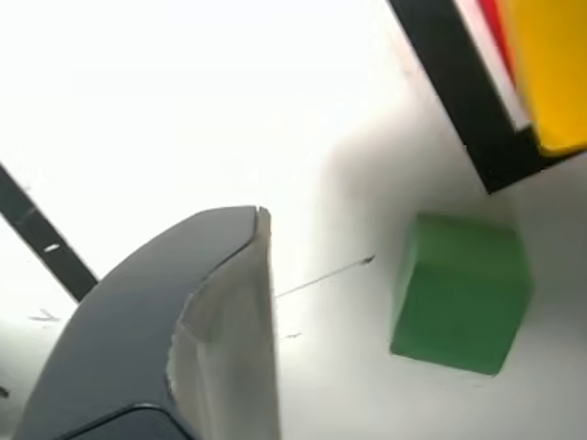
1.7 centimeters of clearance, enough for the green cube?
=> Nope.
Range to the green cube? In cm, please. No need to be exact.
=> 20 centimeters.
